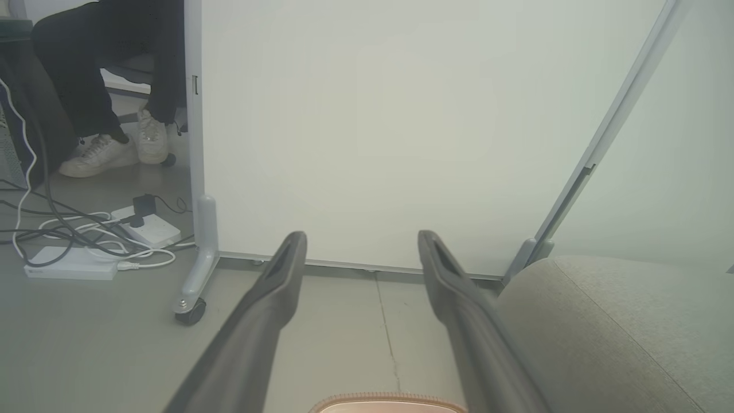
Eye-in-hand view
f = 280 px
Q: i need the depth for the point at <412, 156>
Roughly is fine. Write numbers in words.
A: Seventy centimetres
Q: Please report the distance between the lens and the point at <136, 371>. Roughly is fine. Write numbers in words.
A: Fifty-three centimetres
Q: Tell me the distance between the camera and the point at <445, 202>. Roughly is fine. Write numbers in words.
A: Seventy-eight centimetres
Q: Which has more distance from the camera: the point at <633, 62> or the point at <118, 176>?
A: The point at <118, 176>
Q: I want to know how far the point at <651, 207> is from the camera. Roughly is fine. Write numbers in words.
A: Ninety-one centimetres
Q: Would the point at <537, 251> be more than 210 centimetres from the camera in this shot?
A: No
